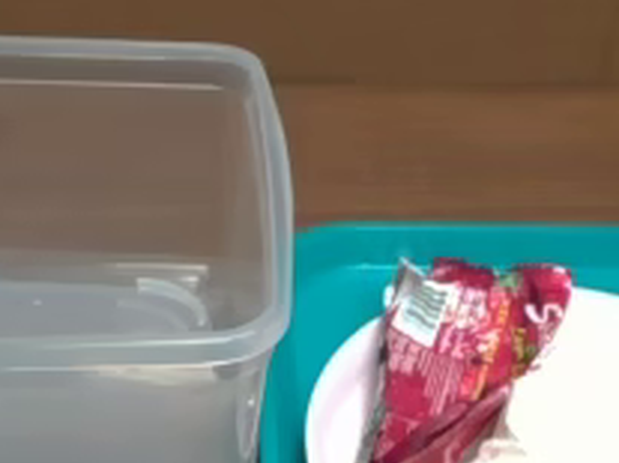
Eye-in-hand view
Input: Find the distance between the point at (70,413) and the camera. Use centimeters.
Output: 22.4 centimeters
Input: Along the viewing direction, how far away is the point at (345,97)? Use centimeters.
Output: 60.1 centimeters
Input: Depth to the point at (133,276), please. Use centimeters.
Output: 40.7 centimeters
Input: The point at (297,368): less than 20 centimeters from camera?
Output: nope
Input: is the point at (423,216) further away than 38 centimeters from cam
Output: yep
